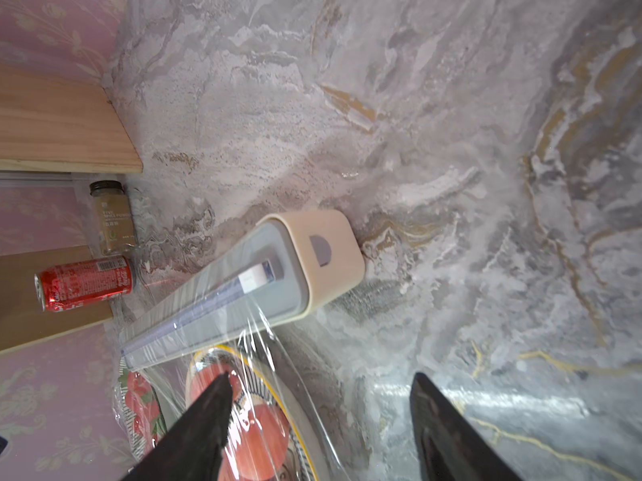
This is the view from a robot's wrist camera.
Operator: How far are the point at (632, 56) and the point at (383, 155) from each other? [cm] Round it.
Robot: 10 cm
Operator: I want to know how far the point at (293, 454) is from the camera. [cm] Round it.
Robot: 21 cm
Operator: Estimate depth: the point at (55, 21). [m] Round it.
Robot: 0.36 m
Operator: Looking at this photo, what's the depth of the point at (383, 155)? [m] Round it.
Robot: 0.16 m
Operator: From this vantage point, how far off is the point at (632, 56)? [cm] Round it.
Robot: 10 cm
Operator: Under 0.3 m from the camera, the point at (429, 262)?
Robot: Yes
